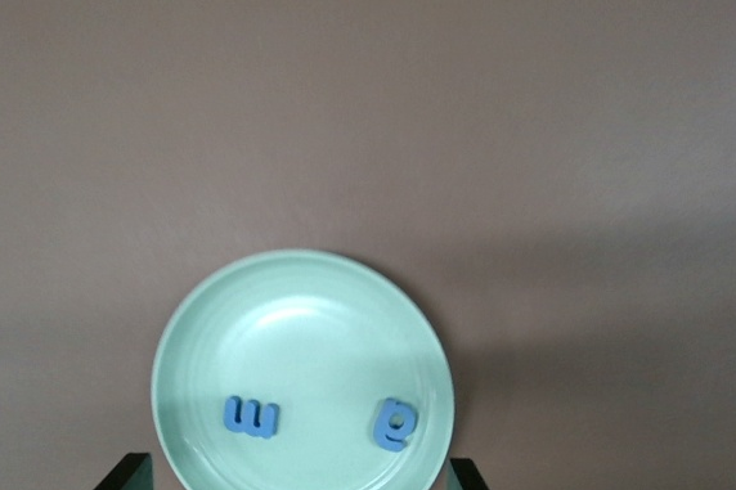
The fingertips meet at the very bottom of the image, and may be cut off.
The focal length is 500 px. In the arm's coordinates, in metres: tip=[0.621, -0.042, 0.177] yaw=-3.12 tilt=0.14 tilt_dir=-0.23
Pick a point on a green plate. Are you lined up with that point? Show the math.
Green plate: at (304, 332)
Going straight down, the gripper lands at: (353, 371)
Gap right in the picture ≈ -0.032 m
Gap up in the picture ≈ 0.027 m
Picture right, in the arm's axes = (cos(yaw), sin(yaw)) = (cos(-3.12), sin(-3.12)) = (-1.000, -0.022)
Picture up, in the arm's axes = (-sin(yaw), cos(yaw)) = (0.022, -1.000)
Move = gap right × picture right + gap up × picture up = -0.032 × (-1.000, -0.022) + 0.027 × (0.022, -1.000) = (0.033, -0.026) m
Target = tip + move = (0.621, -0.042) + (0.033, -0.026) = (0.654, -0.068) m
Length of the move = √(0.033² + (-0.026)²) = 0.042 m
Lined up (within 0.02 m)? 0.042 ≥ 0.02, so no
